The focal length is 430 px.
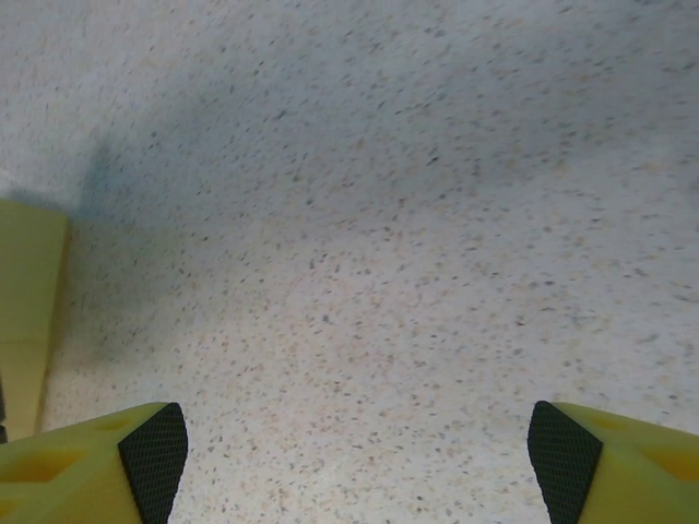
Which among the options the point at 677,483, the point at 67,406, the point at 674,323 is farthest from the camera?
the point at 67,406

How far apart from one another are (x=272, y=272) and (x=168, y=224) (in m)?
0.093

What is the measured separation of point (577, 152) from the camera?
0.194m

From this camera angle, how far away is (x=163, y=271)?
0.289 meters

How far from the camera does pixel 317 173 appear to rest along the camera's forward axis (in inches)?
9.76

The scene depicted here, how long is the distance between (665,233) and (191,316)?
25.8 centimetres

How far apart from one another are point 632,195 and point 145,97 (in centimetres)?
31.9

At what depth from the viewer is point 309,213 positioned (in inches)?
9.73

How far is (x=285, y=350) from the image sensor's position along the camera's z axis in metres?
0.244

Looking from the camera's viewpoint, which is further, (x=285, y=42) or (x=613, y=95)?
(x=285, y=42)

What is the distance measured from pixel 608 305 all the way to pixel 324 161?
6.35 inches

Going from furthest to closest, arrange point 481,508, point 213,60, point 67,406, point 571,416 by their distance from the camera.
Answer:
point 67,406, point 213,60, point 481,508, point 571,416

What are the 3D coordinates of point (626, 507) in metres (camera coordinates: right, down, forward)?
(0.040, 0.035, 0.062)

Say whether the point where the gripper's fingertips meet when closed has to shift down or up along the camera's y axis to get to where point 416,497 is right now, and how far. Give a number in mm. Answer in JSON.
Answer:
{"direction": "down", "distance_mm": 77}

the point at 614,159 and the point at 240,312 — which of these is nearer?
the point at 614,159

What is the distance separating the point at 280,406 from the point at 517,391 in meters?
0.127

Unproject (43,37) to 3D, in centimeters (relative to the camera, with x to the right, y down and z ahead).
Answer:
(-27.2, -20.2, 37.4)

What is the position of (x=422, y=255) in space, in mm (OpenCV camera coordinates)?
(36, -5, 218)

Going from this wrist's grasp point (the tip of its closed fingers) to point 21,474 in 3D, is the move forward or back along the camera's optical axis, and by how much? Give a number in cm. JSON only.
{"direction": "back", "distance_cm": 2.5}

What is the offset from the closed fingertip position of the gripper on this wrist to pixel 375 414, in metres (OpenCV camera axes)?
(0.011, 0.041, 0.125)

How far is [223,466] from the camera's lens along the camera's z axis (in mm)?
252

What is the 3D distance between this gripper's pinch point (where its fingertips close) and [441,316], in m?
0.125

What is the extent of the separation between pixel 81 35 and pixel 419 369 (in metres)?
0.382

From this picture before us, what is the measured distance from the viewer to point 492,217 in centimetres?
20.6

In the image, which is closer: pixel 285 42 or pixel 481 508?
pixel 481 508

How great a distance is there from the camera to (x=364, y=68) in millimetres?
243

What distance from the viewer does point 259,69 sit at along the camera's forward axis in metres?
0.274
